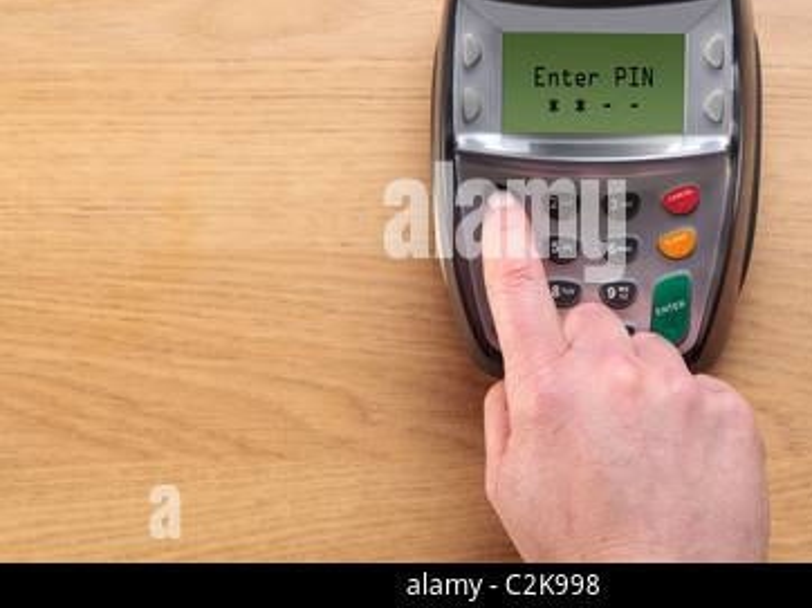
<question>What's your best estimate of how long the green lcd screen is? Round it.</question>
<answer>approx. 0.05 m</answer>
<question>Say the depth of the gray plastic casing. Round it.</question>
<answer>approx. 0.42 m</answer>
